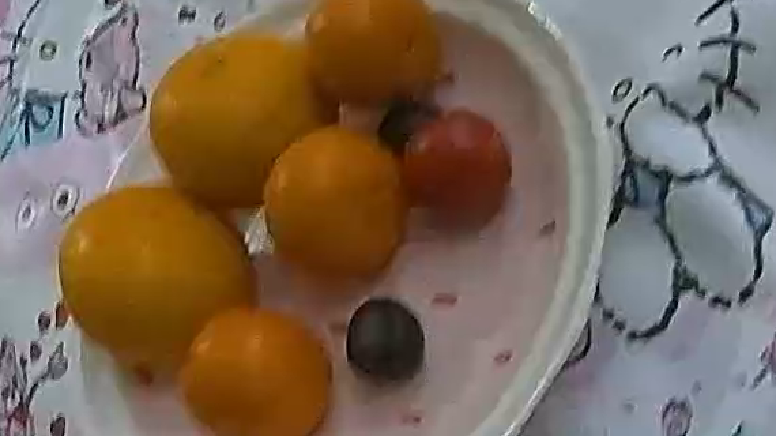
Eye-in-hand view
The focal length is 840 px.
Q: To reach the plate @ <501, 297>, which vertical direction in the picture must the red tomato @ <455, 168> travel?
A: down
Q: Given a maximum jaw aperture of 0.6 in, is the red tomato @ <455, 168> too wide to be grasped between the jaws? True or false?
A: true
